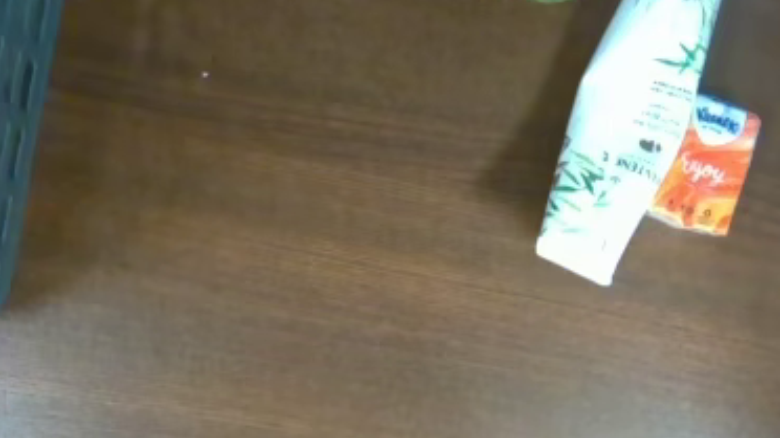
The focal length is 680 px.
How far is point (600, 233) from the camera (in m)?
0.390
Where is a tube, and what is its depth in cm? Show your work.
Location: (642, 76)
Opposite edges: (585, 71), (691, 111)
Apparent size = √((691 - 585)² + (111 - 71)²) = 113 px
Actual size ≈ 6.5 cm
Distance = focal length · actual size / apparent size = 680 · 6.5 / 113 = 39.1 cm
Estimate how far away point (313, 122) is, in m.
0.416
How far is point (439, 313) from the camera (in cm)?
42.4
